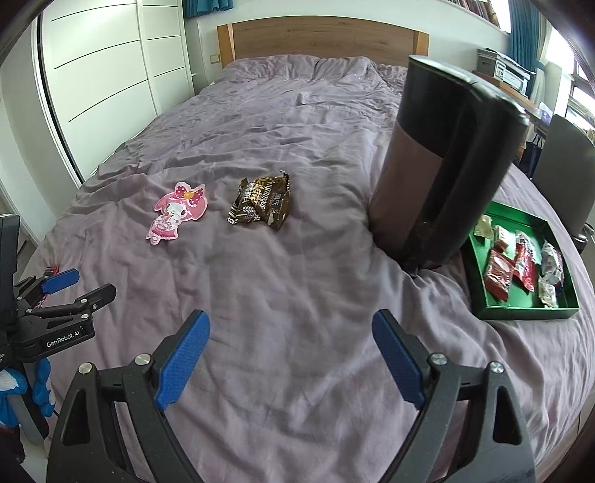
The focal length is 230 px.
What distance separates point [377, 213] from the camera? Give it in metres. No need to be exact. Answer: 0.28 m
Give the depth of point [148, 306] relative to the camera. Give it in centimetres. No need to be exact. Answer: 24 cm
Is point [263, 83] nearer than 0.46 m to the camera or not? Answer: no
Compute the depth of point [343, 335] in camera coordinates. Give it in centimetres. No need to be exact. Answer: 20 cm
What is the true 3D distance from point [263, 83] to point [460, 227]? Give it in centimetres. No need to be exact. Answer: 108 cm
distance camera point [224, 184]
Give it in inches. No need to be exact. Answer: 14 in
